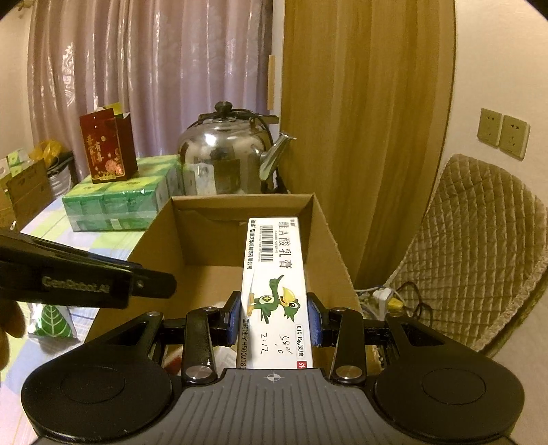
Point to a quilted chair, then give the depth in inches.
(479, 246), 16.7 inches
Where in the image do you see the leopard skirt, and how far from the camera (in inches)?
I'd need a view that shows the leopard skirt, and this one doesn't.
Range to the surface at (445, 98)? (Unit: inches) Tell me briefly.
About 21.0 inches from the camera.
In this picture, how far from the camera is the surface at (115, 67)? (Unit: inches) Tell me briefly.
Maybe 41.7 inches.
